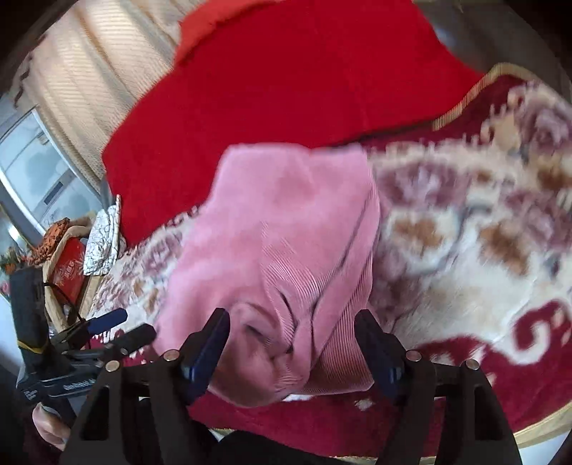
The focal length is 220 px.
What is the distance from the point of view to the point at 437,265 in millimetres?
159

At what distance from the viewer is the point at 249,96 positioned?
442mm

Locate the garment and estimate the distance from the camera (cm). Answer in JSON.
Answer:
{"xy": [286, 228], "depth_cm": 17.5}

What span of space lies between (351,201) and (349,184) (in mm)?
21

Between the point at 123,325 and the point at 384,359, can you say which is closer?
the point at 384,359

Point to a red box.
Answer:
[68, 268]

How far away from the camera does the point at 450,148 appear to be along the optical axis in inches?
10.18

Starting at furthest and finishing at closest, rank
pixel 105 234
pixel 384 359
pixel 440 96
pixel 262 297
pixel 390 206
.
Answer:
pixel 105 234 → pixel 440 96 → pixel 390 206 → pixel 262 297 → pixel 384 359

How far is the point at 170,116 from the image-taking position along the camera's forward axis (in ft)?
1.756

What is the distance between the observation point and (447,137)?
11.14 inches

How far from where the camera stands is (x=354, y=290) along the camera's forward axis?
0.143 meters

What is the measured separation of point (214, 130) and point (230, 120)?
57 mm

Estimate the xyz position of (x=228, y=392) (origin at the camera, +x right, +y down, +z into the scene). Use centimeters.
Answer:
(-3.3, 7.6, 9.8)

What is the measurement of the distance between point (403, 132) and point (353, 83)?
150 mm

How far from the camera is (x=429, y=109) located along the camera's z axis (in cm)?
31.5

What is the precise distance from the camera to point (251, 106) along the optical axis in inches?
17.69

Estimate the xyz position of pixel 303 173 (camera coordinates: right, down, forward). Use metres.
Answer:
(0.014, -0.078, 0.208)

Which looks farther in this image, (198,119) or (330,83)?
(198,119)

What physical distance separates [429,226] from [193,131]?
0.635 meters
